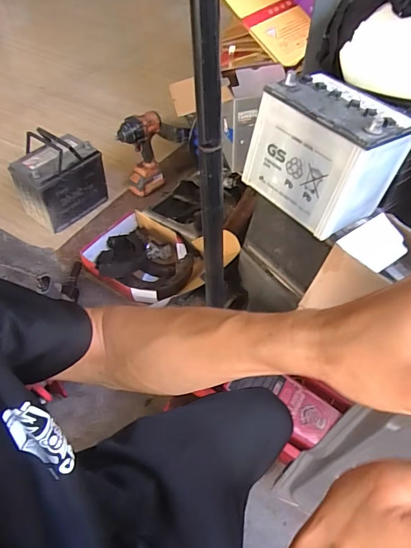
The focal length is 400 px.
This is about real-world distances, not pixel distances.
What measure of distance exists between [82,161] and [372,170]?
856 millimetres

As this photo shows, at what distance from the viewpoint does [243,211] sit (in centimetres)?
123.3

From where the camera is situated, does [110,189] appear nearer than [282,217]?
No

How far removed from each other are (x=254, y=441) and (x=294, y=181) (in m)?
0.45

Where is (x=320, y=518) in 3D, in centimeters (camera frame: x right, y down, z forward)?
(7.1, 15.3, 25.2)

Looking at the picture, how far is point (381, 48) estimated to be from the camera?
71.4cm

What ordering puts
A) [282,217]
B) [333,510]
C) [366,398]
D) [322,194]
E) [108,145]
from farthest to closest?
[108,145] → [282,217] → [322,194] → [333,510] → [366,398]

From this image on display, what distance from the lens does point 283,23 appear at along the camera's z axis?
1.24m

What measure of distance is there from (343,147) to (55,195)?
87.6 cm

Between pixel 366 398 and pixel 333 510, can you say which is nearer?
pixel 366 398

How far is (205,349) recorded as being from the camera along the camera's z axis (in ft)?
1.00

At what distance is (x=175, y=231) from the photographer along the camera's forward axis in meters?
1.19

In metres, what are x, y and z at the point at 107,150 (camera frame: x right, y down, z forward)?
(-0.414, -0.517, 1.685)

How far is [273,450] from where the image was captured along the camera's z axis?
624 millimetres

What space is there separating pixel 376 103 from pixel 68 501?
2.434 ft

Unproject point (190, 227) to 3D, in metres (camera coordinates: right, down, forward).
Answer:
(-0.047, -0.137, 1.203)

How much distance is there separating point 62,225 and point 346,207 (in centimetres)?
89.8

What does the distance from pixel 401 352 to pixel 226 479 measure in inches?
18.34

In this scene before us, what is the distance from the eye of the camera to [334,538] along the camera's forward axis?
243 millimetres

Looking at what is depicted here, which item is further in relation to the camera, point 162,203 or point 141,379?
point 162,203

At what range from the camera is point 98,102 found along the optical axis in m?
1.71

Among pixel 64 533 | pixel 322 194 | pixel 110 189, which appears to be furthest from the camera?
pixel 110 189

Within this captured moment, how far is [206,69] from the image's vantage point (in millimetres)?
463
